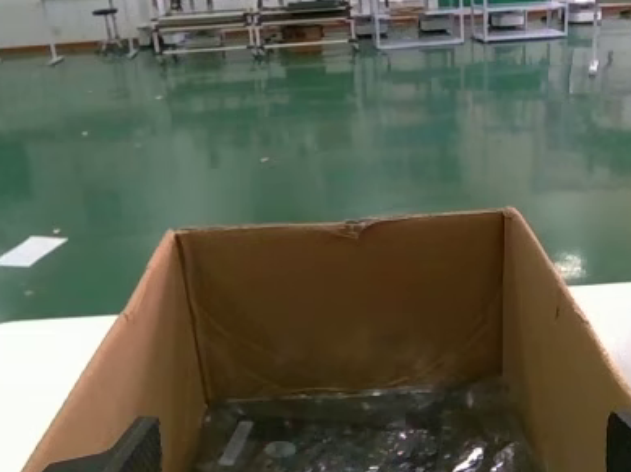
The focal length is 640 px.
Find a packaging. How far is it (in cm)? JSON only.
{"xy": [437, 299], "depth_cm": 46.6}
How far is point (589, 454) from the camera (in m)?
0.306
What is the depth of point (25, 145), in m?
4.045
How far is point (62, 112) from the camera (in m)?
4.753
